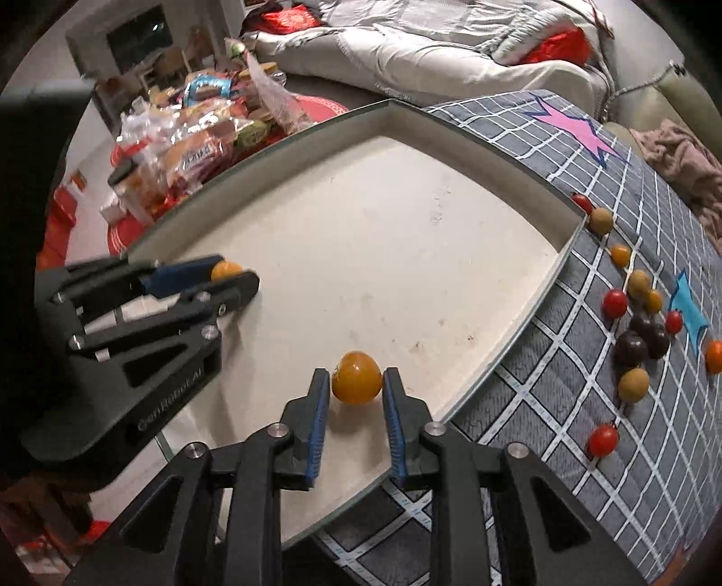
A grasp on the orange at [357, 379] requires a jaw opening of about 2cm.
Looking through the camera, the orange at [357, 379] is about 11cm away.
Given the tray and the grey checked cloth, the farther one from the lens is the tray.
